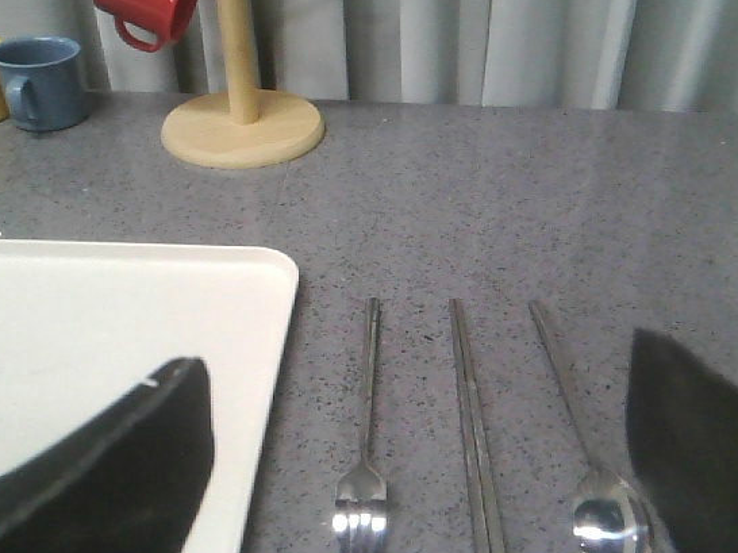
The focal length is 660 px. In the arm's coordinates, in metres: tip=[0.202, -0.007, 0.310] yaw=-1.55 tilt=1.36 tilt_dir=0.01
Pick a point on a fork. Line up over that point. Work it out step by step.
Fork: pixel (360, 491)
Going straight down, the gripper lands: below the image
Error right in the image ≈ -0.031 m
Error up in the image ≈ 0.122 m
Image right, in the arm's axes = (cos(yaw), sin(yaw)) = (cos(-1.55), sin(-1.55)) = (0.021, -1.000)
Image up, in the arm's axes = (-sin(yaw), cos(yaw)) = (1.000, 0.021)
Move = error right × image right + error up × image up = -0.031 × (0.021, -1.000) + 0.122 × (1.000, 0.021) = (0.121, 0.034) m
Target = tip + move = (0.202, -0.007) + (0.121, 0.034) = (0.323, 0.027) m
Length of the move = √(0.121² + 0.034²) = 0.126 m
Already lined up (within 0.02 m)? 0.126 ≥ 0.02, so no
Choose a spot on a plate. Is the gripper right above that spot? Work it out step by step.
Plate: pixel (84, 318)
Going straight down, the gripper lands: below the image
Error right in the image ≈ -0.211 m
Error up in the image ≈ 0.238 m
Image right, in the arm's axes = (cos(yaw), sin(yaw)) = (cos(-1.55), sin(-1.55)) = (0.021, -1.000)
Image up, in the arm's axes = (-sin(yaw), cos(yaw)) = (1.000, 0.021)
Move = error right × image right + error up × image up = -0.211 × (0.021, -1.000) + 0.238 × (1.000, 0.021) = (0.234, 0.216) m
Target = tip + move = (0.202, -0.007) + (0.234, 0.216) = (0.436, 0.209) m
Length of the move = √(0.234² + 0.216²) = 0.318 m
Lined up (within 0.02 m)? 0.318 ≥ 0.02, so no
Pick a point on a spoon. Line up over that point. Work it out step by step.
Spoon: pixel (610, 514)
Going straight down, the gripper lands: below the image
Error right in the image ≈ 0.089 m
Error up in the image ≈ 0.114 m
Image right, in the arm's axes = (cos(yaw), sin(yaw)) = (cos(-1.55), sin(-1.55)) = (0.021, -1.000)
Image up, in the arm's axes = (-sin(yaw), cos(yaw)) = (1.000, 0.021)
Move = error right × image right + error up × image up = 0.089 × (0.021, -1.000) + 0.114 × (1.000, 0.021) = (0.116, -0.087) m
Target = tip + move = (0.202, -0.007) + (0.116, -0.087) = (0.318, -0.094) m
Length of the move = √(0.116² + (-0.087)²) = 0.145 m
Already lined up (within 0.02 m)? 0.145 ≥ 0.02, so no
